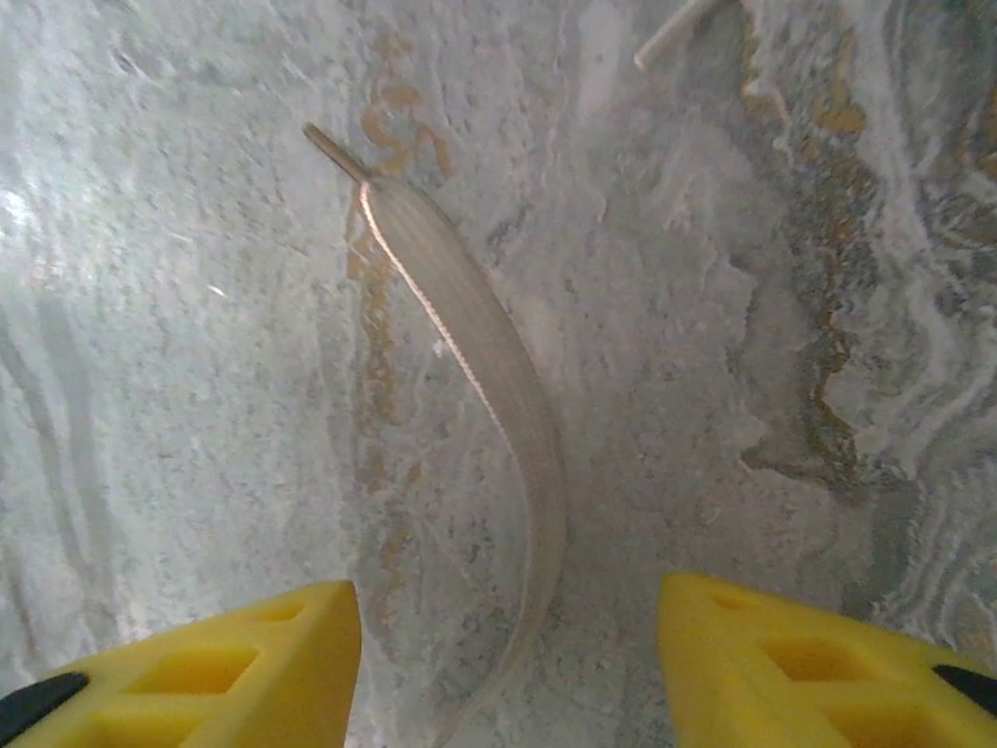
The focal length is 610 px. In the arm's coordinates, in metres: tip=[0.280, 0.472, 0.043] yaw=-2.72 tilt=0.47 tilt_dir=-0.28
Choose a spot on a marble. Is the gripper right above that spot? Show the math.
Marble: at (736, 240)
Spot straight below the gripper: (549, 546)
Offset right in the picture ≈ 0.031 m
Offset up in the picture ≈ 0.055 m
Picture right, in the arm's axes = (cos(yaw), sin(yaw)) = (cos(-2.72), sin(-2.72)) = (-0.912, -0.409)
Picture up, in the arm's axes = (-sin(yaw), cos(yaw)) = (0.409, -0.912)
Move = offset right · picture right + offset up · picture up = 0.031 · (-0.912, -0.409) + 0.055 · (0.409, -0.912) = (-0.006, -0.063) m
Target = tip + move = (0.280, 0.472) + (-0.006, -0.063) = (0.274, 0.409) m
Distance to move = √((-0.006)² + (-0.063)²) = 0.063 m
Lined up (within 0.02 m)? 0.063 ≥ 0.02, so no
